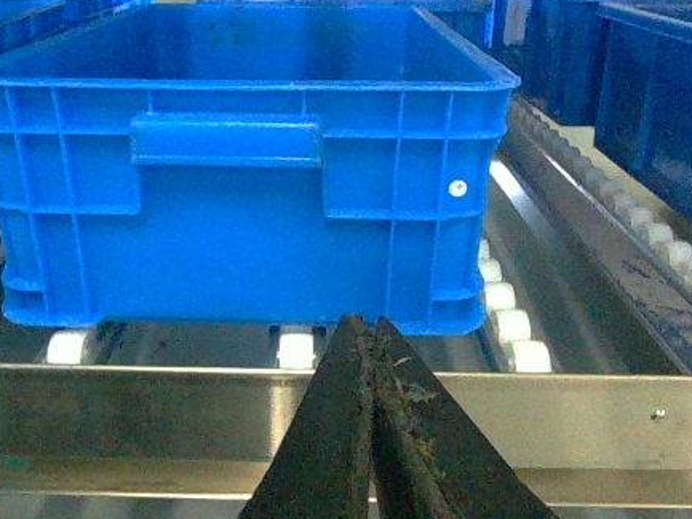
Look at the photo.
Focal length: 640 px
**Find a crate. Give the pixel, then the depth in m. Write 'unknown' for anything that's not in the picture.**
<240, 152>, 0.345 m

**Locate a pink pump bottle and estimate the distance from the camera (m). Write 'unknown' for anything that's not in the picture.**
unknown

